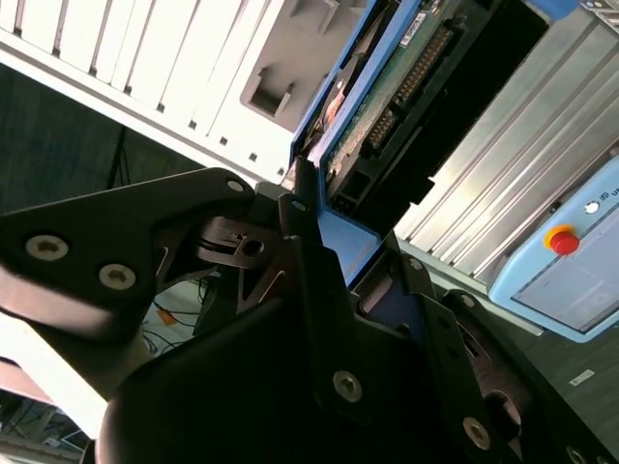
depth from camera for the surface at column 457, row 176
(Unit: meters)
0.48 meters from the camera.
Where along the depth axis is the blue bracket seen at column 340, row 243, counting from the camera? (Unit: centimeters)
Somewhere near 14 centimeters.
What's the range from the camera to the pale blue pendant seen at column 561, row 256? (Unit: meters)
I'd estimate 0.49 meters.
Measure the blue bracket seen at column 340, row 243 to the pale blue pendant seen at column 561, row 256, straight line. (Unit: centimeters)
Roughly 47 centimeters in a straight line.
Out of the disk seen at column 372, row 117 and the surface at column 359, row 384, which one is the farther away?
The farther one is the disk seen at column 372, row 117.
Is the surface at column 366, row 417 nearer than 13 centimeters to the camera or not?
yes
